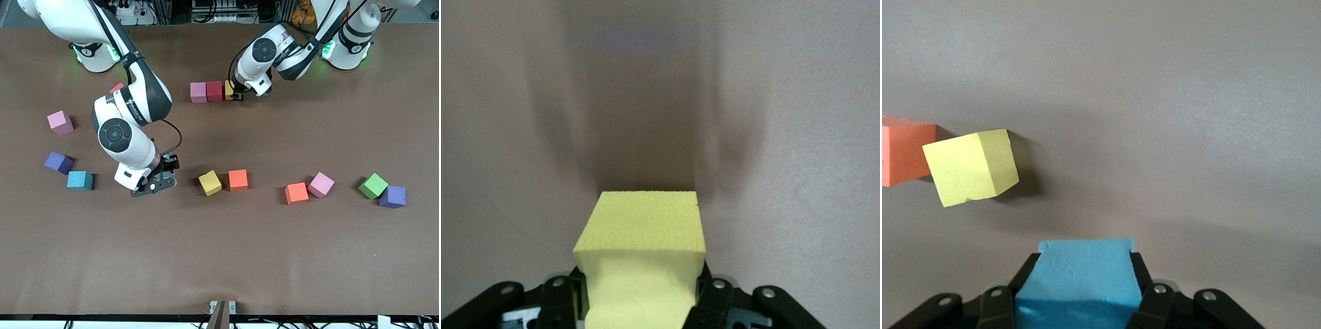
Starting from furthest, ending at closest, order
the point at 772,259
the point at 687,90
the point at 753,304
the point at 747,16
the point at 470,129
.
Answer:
1. the point at 470,129
2. the point at 772,259
3. the point at 687,90
4. the point at 747,16
5. the point at 753,304

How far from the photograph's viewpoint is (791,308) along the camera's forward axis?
98 mm

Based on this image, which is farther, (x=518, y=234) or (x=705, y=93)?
(x=518, y=234)

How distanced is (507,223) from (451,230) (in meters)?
0.076

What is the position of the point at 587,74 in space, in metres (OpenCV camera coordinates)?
(-0.047, -0.058, 0.164)

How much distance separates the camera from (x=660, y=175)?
0.175m

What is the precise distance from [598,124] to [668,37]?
0.069 m

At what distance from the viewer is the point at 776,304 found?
10.1 centimetres

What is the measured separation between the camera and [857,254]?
15.8cm

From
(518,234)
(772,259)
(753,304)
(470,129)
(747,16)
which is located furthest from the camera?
(518,234)

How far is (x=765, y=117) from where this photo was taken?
145mm

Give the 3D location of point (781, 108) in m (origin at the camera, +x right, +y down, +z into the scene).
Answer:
(0.063, -0.031, 0.141)

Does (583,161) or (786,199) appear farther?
(583,161)

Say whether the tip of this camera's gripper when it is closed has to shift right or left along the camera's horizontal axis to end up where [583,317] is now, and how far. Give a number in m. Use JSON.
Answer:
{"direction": "left", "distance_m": 0.027}

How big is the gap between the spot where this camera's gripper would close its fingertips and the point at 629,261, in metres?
0.051

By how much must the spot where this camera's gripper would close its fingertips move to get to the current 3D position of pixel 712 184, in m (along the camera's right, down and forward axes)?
(0.042, -0.051, 0.003)

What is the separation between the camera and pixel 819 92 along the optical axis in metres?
0.134

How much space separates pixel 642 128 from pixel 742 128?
60 mm

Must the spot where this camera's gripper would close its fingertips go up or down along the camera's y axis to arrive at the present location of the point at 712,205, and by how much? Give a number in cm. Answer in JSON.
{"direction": "up", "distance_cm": 3.8}

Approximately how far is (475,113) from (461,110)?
0.014m

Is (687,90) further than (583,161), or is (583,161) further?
(583,161)

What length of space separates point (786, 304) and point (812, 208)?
7.4cm

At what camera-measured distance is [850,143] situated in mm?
138

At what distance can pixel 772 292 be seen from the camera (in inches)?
4.18

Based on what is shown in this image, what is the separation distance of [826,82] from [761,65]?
33 millimetres

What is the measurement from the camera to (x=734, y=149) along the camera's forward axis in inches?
6.13

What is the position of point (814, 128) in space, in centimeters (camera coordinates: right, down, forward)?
(8.1, -2.1, 14.0)
